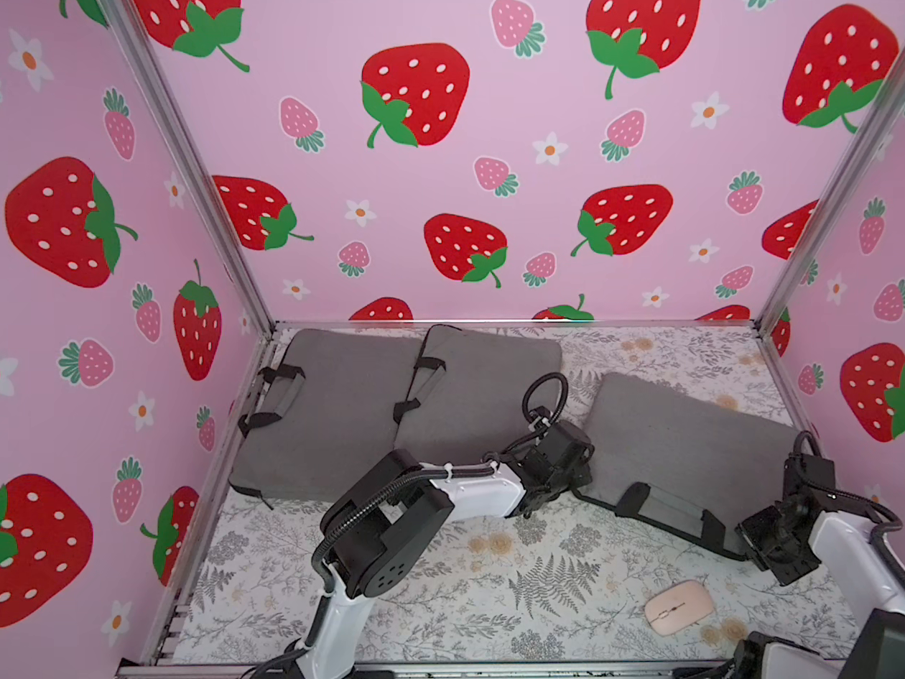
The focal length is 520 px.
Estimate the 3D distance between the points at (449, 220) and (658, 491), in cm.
65.9
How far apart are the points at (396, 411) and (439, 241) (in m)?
0.373
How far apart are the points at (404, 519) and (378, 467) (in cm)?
6.5
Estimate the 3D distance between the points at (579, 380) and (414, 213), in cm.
48.9
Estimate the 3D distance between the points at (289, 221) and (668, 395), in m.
0.851
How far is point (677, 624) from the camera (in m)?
0.814
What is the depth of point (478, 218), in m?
1.058
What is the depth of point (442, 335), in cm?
115.8
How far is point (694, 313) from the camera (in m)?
1.259
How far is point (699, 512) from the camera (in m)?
0.892
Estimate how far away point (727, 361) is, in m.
1.170
